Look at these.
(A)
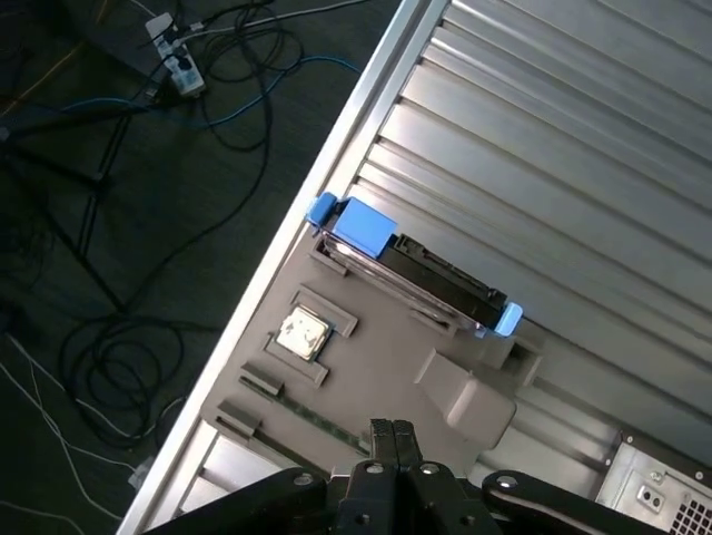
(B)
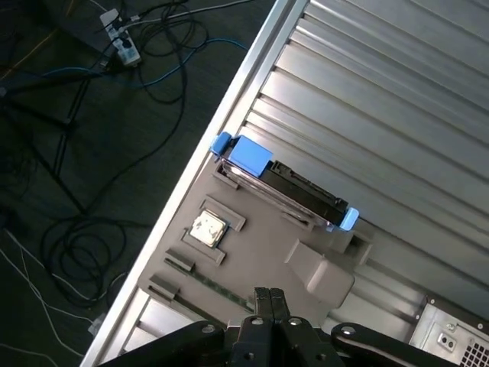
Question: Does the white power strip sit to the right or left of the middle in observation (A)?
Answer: left

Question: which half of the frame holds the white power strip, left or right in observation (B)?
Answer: left

